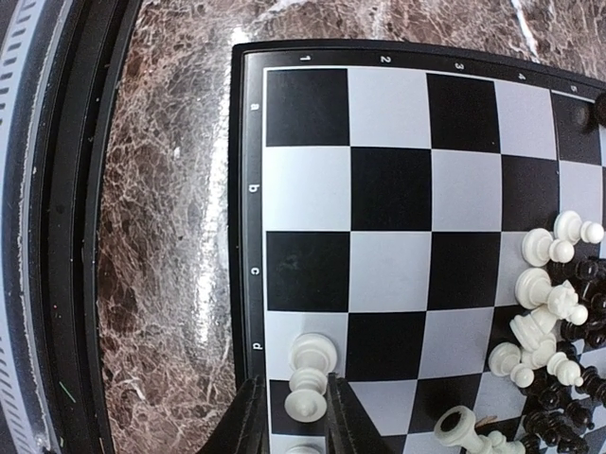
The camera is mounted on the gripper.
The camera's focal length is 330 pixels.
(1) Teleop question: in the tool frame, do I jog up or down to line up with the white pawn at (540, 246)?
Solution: up
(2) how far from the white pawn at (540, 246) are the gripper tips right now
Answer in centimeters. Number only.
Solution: 10.7
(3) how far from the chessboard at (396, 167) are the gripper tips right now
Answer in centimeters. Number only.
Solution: 8.6
